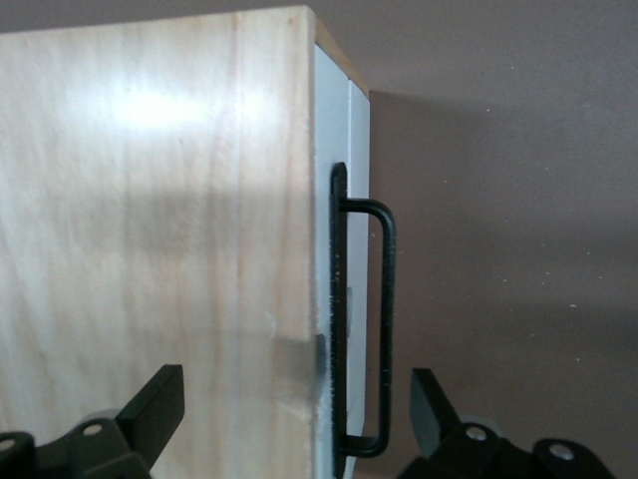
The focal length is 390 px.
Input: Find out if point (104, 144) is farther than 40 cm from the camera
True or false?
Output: False.
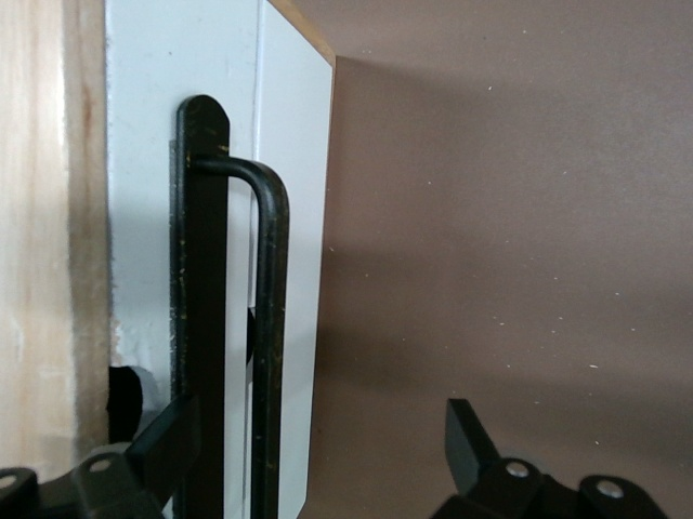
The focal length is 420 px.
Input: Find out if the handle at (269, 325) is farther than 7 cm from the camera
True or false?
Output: True.
